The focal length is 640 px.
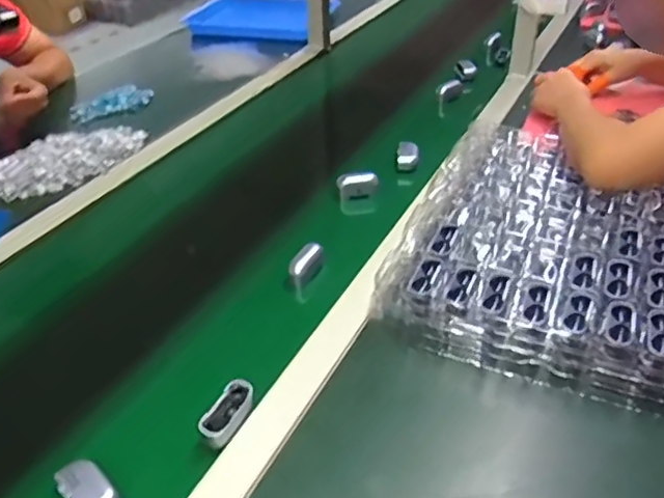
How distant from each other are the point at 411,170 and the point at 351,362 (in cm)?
40.6

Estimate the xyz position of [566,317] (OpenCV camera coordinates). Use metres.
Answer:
(0.222, 0.065, 0.599)

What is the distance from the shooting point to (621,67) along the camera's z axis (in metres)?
1.082

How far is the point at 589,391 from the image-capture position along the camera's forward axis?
59.1 cm

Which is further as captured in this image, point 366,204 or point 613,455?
point 366,204

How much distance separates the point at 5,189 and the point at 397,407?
653mm

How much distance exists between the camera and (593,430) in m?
0.565

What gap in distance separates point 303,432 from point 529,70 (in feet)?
2.972

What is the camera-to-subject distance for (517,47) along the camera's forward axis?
3.926 feet

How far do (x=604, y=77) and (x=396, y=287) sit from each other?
0.719m

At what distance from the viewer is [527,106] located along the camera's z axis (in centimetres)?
110.7

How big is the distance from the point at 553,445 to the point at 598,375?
0.274 ft

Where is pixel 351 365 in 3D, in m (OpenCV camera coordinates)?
(0.019, 0.117, 0.638)

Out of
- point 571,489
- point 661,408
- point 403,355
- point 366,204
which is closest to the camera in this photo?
point 571,489

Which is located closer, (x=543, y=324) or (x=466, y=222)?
(x=543, y=324)

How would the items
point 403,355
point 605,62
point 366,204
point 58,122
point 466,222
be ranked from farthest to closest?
point 58,122, point 605,62, point 366,204, point 466,222, point 403,355

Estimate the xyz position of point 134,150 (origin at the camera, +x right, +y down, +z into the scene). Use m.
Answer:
(-0.309, -0.154, 1.008)

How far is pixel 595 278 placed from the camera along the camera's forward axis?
0.656m

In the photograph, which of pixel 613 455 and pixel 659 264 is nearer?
pixel 613 455

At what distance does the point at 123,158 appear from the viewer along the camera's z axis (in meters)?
0.986

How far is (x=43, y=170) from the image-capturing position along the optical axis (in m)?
0.946

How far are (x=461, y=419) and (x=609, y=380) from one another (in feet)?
0.462

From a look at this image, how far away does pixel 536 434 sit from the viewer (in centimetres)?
56.1
